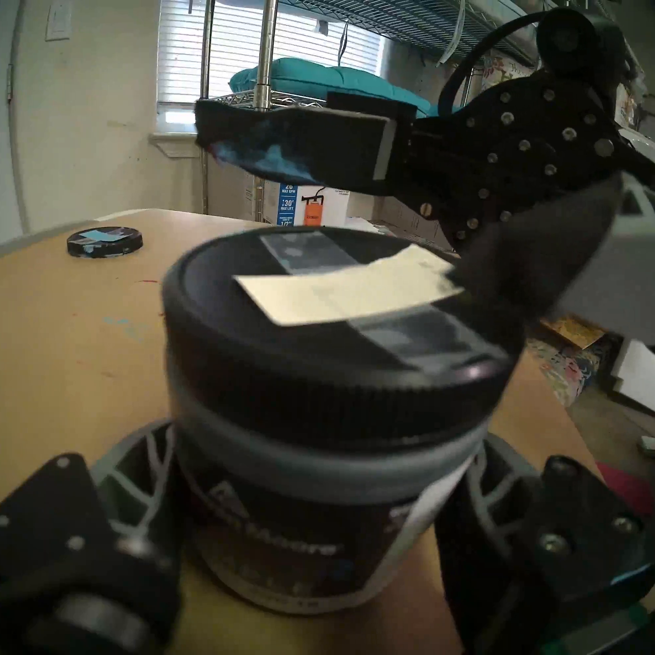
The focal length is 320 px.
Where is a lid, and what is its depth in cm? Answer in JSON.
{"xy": [96, 242], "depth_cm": 27.9}
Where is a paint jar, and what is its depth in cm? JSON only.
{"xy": [278, 451], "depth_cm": 4.9}
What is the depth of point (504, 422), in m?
0.151
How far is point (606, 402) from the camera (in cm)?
143.1
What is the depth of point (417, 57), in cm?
119.7
